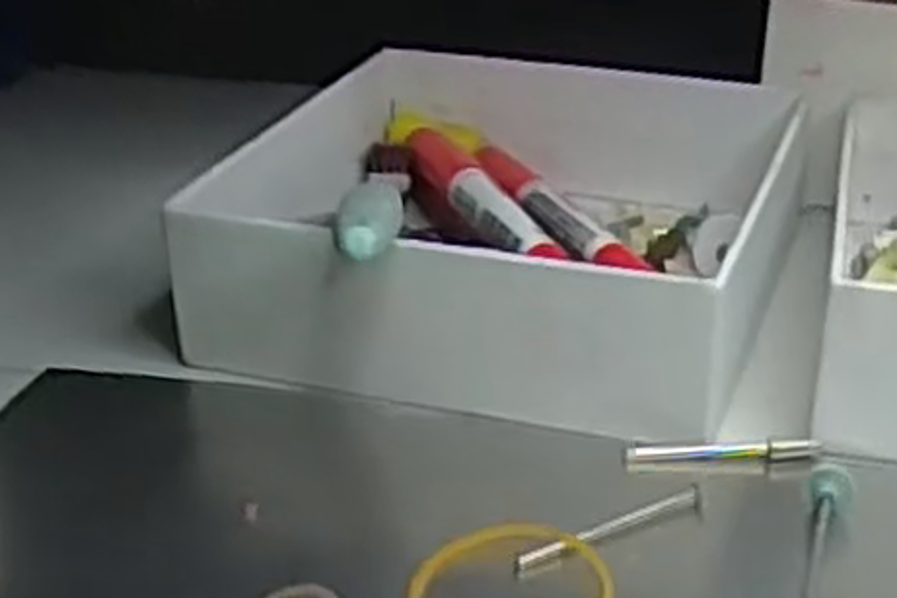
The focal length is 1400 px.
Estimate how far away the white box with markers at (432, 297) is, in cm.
36.8
